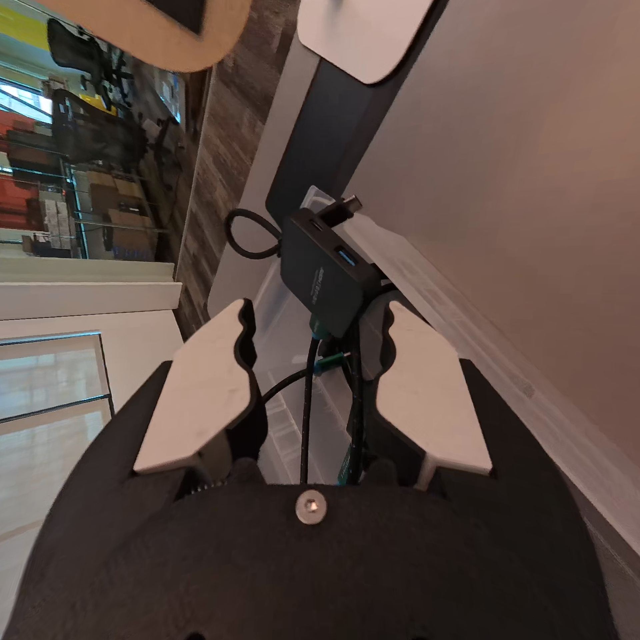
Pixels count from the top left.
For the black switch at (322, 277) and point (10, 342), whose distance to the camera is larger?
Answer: point (10, 342)
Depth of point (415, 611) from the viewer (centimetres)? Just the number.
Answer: 3.9
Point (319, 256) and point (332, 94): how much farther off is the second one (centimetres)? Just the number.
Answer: 13.2
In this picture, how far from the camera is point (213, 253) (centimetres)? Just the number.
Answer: 230.5
